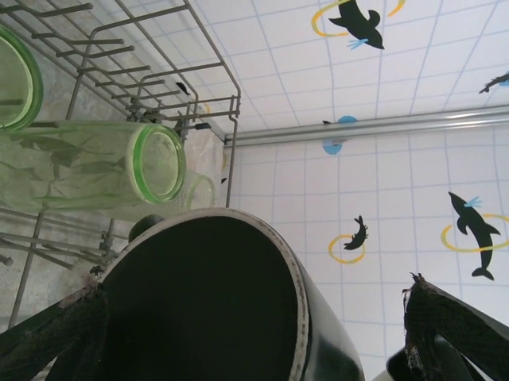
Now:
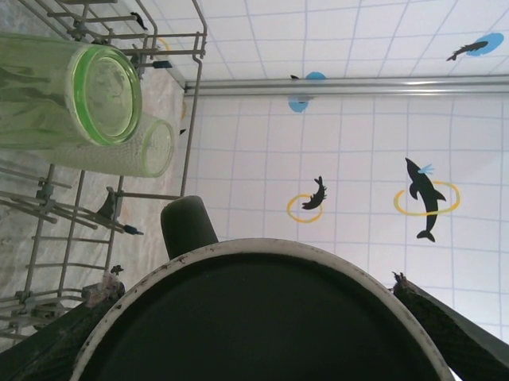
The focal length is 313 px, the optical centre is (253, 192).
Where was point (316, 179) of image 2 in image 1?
[357, 219]
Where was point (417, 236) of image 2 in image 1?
[473, 274]
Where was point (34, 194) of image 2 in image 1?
[97, 245]
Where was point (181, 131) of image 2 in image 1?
[222, 180]
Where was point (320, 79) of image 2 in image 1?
[351, 122]
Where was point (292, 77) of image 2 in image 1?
[324, 122]
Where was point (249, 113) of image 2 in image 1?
[285, 158]
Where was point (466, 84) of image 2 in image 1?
[505, 113]
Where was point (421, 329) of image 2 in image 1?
on the gripper
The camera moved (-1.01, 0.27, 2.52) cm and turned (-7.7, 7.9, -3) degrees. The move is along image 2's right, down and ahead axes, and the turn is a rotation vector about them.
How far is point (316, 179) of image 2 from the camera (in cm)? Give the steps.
Match in image 1: (357, 219)
Lens distortion: small
Corrected for the turn = (357, 219) rotated by (7.7, -7.9, 3) degrees = (310, 181)
Parallax in x = 310 - 316 = -6 px, too small to triangulate
Estimated depth ~ 73.0 cm
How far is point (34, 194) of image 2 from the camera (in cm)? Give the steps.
Match in image 1: (97, 245)
Lens distortion: small
Corrected for the turn = (97, 245) rotated by (7.7, -7.9, 3) degrees = (39, 195)
Parallax in x = 39 - 34 = 5 px, too small to triangulate
Estimated depth ~ 33.0 cm
